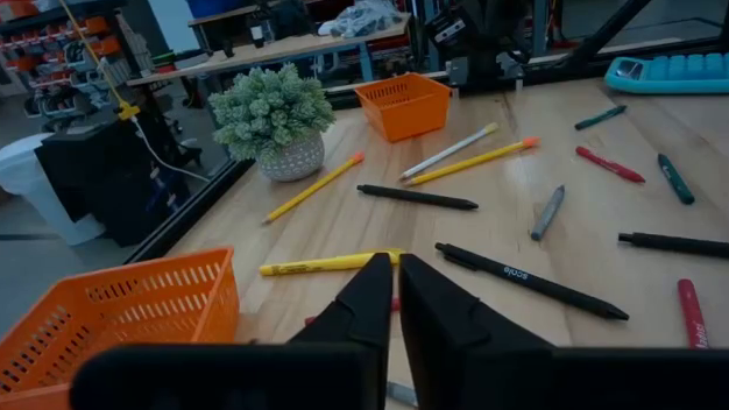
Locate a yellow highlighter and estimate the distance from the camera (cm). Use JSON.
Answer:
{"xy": [331, 263], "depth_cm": 33.4}

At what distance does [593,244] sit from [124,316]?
1.280ft

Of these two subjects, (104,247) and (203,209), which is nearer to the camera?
(203,209)

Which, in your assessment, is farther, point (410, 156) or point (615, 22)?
point (615, 22)

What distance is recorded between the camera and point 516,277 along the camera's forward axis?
278 millimetres

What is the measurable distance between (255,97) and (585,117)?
427 millimetres

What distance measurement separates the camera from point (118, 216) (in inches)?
82.53

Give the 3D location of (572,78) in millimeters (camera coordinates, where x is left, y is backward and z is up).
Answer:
(-354, -637, 215)

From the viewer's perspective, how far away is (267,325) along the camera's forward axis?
0.969 ft

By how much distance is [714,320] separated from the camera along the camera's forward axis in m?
0.226

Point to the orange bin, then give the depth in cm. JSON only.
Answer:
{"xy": [110, 310], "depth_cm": 31.1}

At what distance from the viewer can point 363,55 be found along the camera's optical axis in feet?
7.565

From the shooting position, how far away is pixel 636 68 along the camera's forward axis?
0.556 metres

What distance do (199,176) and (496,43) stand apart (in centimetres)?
246.3

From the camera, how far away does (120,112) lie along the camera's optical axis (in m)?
2.129

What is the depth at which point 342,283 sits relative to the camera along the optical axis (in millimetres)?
319

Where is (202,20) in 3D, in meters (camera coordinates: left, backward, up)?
(1.772, -4.122, 2.015)

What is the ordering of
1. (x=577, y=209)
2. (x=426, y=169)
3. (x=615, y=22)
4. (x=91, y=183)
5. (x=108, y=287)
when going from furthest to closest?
(x=91, y=183) → (x=615, y=22) → (x=426, y=169) → (x=577, y=209) → (x=108, y=287)

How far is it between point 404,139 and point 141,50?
9.173ft
